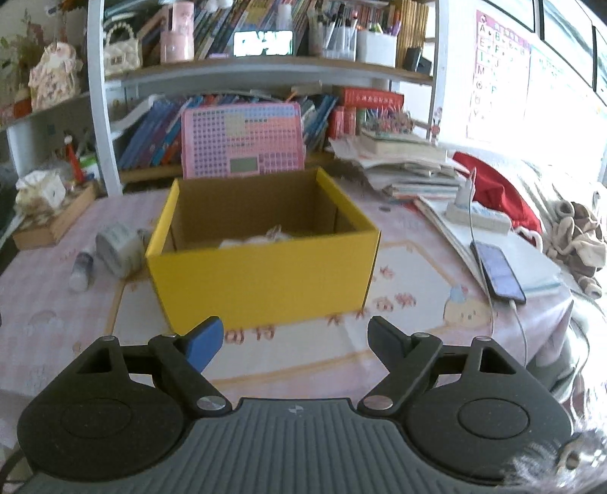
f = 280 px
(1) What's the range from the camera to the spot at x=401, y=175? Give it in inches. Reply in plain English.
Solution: Measured from the camera, the spot at x=401, y=175 is 23.9 inches away.
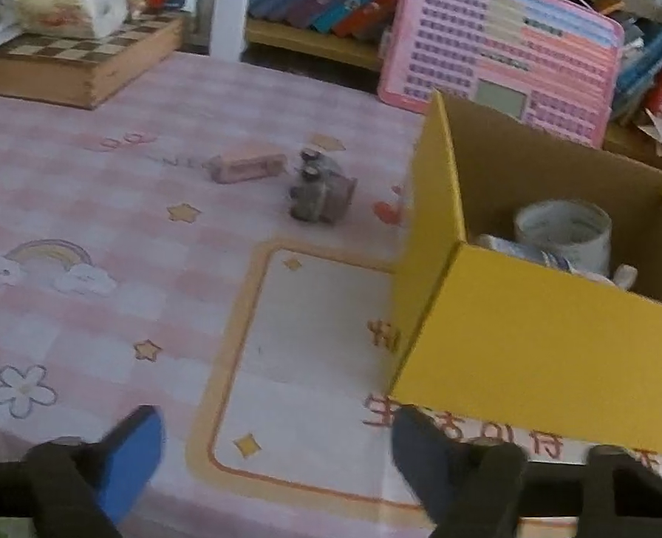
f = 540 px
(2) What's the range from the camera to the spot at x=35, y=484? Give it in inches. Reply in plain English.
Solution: Measured from the camera, the spot at x=35, y=484 is 2.8 inches away.
